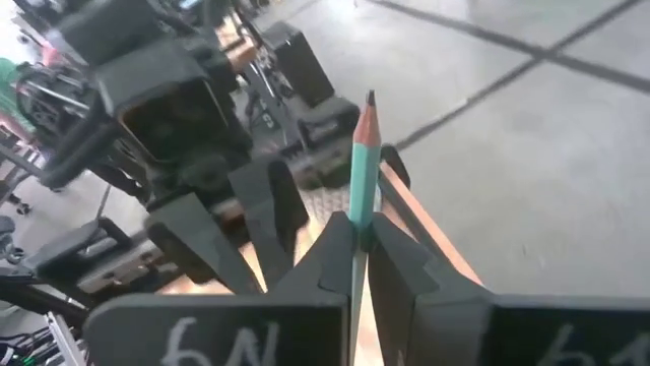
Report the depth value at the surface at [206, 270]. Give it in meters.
0.165 m
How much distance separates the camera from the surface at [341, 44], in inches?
134.5 in
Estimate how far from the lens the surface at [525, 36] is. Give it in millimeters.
2043 mm
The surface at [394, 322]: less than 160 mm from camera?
Yes
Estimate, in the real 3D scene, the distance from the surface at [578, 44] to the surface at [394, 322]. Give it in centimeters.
232.8 cm
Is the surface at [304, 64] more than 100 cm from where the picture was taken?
Yes
